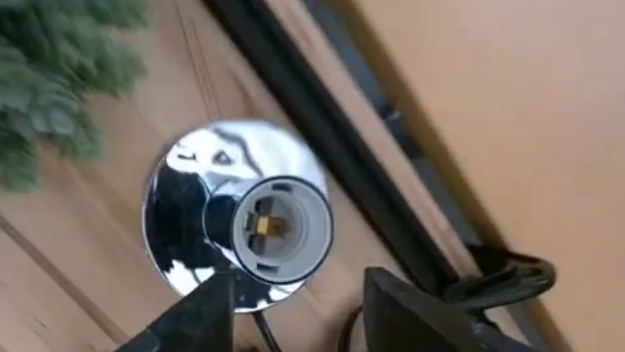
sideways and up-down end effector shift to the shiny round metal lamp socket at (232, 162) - Left 1 inch and up 0 inches
